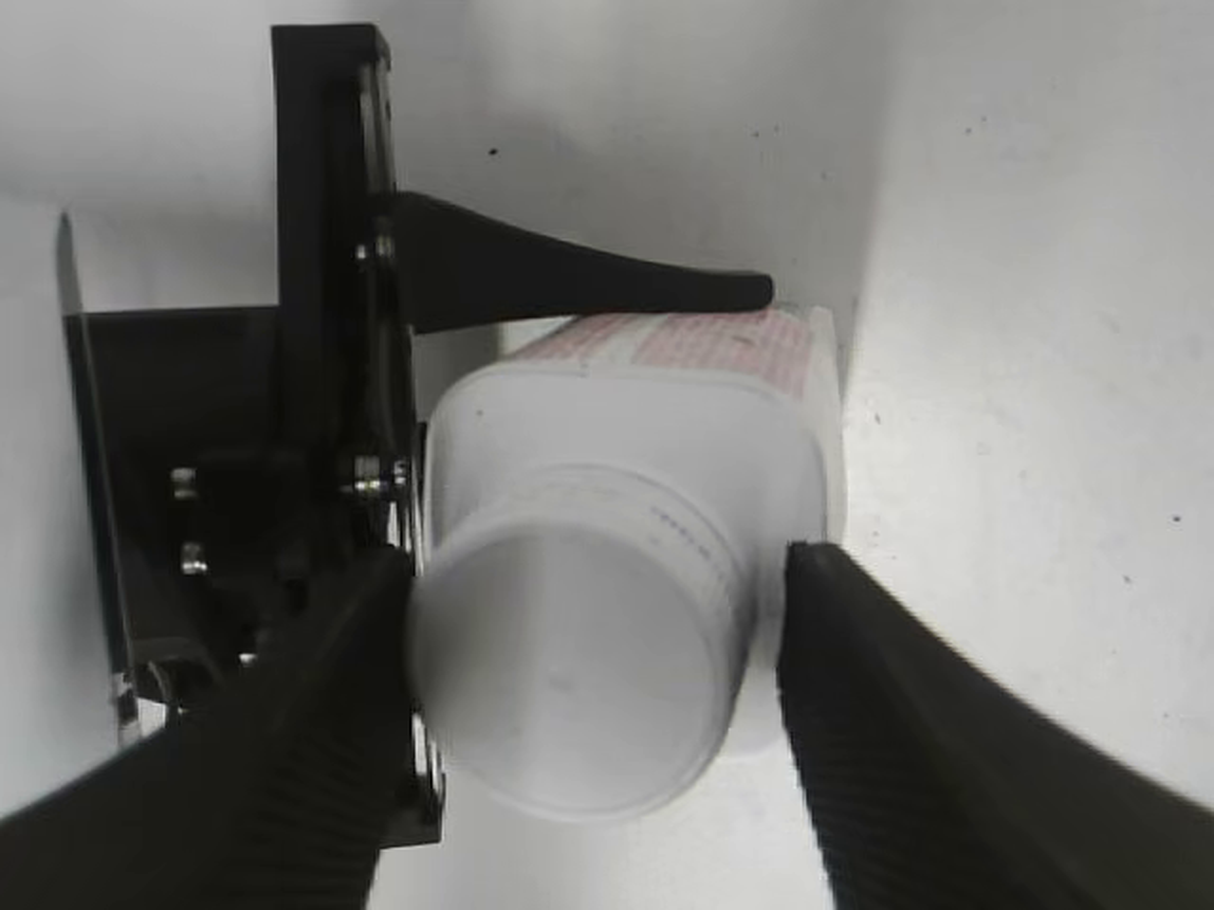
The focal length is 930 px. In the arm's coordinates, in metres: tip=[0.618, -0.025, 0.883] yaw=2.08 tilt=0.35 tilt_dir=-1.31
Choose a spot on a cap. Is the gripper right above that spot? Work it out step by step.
Cap: pixel (579, 655)
Where the gripper would land: (603, 614)
Offset right in the image ~ 0.006 m, after correcting for the viewing angle (in raw pixels, the point is left of the landing spot)
Offset up in the image ~ 0.011 m, after correcting for the viewing angle (in raw pixels, the point is below the landing spot)
Image right, in the arm's axes = (cos(yaw), sin(yaw)) = (cos(2.08), sin(2.08)) = (-0.487, 0.873)
Image up, in the arm's axes = (-sin(yaw), cos(yaw)) = (-0.873, -0.487)
Move = offset right * image right + offset up * image up = 0.006 * (-0.487, 0.873) + 0.011 * (-0.873, -0.487) = (-0.013, 0.000) m
Target = tip + move = (0.618, -0.025) + (-0.013, 0.000) = (0.605, -0.025) m
Distance to move = sqrt((-0.013)**2 + 0.000**2) = 0.013 m
Lined up (within 0.02 m)? 0.013 < 0.02, so yes
